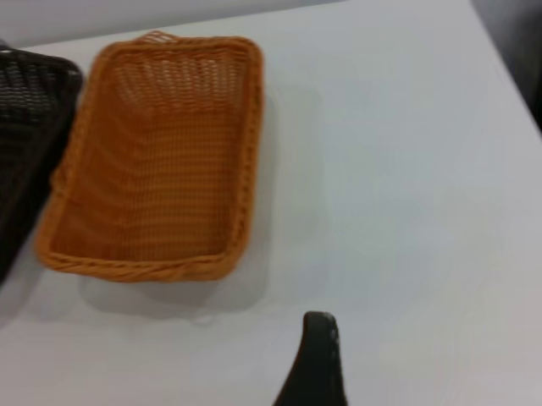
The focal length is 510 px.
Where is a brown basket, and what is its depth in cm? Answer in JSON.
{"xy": [153, 196], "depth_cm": 58.0}
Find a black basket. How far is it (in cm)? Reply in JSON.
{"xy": [40, 85], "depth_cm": 64.7}
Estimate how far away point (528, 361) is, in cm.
44.3
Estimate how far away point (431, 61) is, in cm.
64.9
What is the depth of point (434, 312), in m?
0.475
